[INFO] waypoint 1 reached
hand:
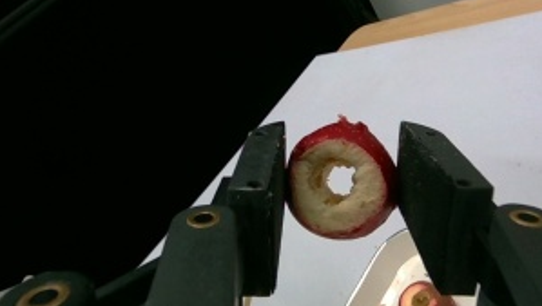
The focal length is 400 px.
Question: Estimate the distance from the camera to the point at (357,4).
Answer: around 56.6 inches

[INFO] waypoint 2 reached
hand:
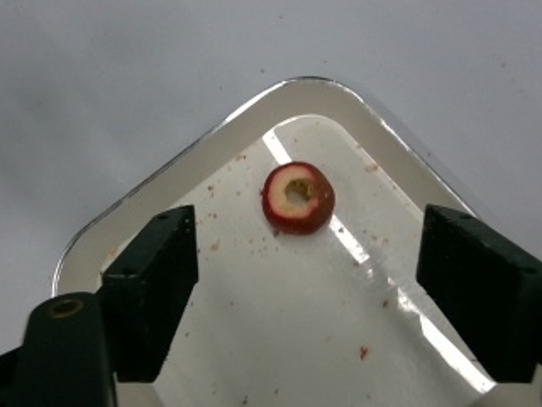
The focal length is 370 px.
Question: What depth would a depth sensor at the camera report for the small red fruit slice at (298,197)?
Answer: around 5.6 inches

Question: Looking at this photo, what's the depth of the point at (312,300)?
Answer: around 5.8 inches

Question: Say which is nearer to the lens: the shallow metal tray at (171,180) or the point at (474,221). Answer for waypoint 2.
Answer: the point at (474,221)

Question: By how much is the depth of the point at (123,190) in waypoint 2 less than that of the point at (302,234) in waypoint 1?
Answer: 6.7 inches

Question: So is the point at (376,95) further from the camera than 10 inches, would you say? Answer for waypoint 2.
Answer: no

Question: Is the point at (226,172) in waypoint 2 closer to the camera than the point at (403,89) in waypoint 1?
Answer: yes

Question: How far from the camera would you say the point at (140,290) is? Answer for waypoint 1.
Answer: around 2.6 inches

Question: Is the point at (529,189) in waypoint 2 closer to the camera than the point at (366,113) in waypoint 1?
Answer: yes

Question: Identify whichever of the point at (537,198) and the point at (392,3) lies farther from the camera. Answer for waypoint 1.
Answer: the point at (392,3)

